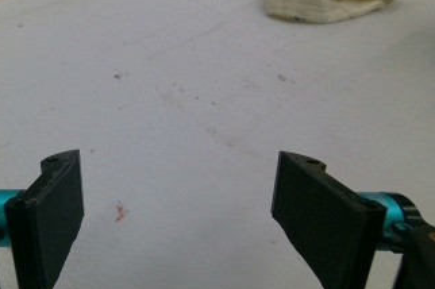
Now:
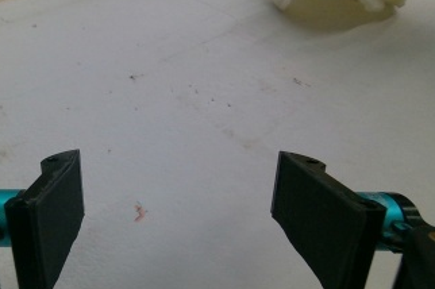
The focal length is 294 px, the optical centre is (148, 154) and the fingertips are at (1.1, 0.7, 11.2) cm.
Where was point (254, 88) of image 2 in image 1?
[239, 85]
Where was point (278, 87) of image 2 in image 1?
[263, 84]
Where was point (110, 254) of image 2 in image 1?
[89, 255]
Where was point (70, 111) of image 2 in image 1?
[55, 111]
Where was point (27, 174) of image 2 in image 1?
[10, 176]
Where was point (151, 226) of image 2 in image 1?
[132, 226]
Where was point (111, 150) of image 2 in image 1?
[94, 150]
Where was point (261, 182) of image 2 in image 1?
[243, 181]
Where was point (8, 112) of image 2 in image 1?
out of view
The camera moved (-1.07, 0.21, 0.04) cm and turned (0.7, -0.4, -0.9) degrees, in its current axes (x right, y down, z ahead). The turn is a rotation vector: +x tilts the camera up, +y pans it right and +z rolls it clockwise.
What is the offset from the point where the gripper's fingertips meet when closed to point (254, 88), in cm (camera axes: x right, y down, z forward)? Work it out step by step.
Same point in image 1: (239, 85)
Lens distortion: small
Corrected for the turn = (239, 85) rotated by (-0.7, 0.4, 0.9) degrees = (242, 90)
Disparity in x = 242 - 254 = -12 px
Pixels from centre = 242 - 148 = 94 px
Depth = (focal length * move right - pixels from centre * move ahead) / disparity = (294 * (-1.07) - 94 * 0.04) / (-12) = (-314.58 - 3.76) / (-12) = -318.34 / (-12) = 26.5 cm
Right of the camera = (x - centre x) * depth / focal length = (254 - 148) * 26.5 / 294 = 9.6 cm
Down from the camera = (y - centre y) * depth / focal length = (88 - 154) * 26.5 / 294 = -5.9 cm
Offset = (right, down, depth) - fingertips = (9.6, -5.9, 26.5) - (1.1, 0.7, 11.2) = (8.5, -6.6, 15.3) cm
Between the fingers? no
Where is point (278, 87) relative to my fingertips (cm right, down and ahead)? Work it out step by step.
Same point in image 1: (263, 84)
Lens distortion: small
Corrected for the turn = (263, 84) rotated by (-0.7, 0.4, 0.9) degrees = (266, 89)
Disparity in x = 266 - 278 = -12 px
Pixels from centre = 266 - 148 = 118 px
Depth = (focal length * move right - pixels from centre * move ahead) / disparity = (294 * (-1.07) - 118 * 0.04) / (-12) = (-314.58 - 4.72) / (-12) = -319.3 / (-12) = 26.6 cm
Right of the camera = (x - centre x) * depth / focal length = (278 - 148) * 26.6 / 294 = 11.8 cm
Down from the camera = (y - centre y) * depth / focal length = (87 - 154) * 26.6 / 294 = -6.1 cm
Offset = (right, down, depth) - fingertips = (11.8, -6.1, 26.6) - (1.1, 0.7, 11.2) = (10.7, -6.8, 15.4) cm
Between the fingers? no
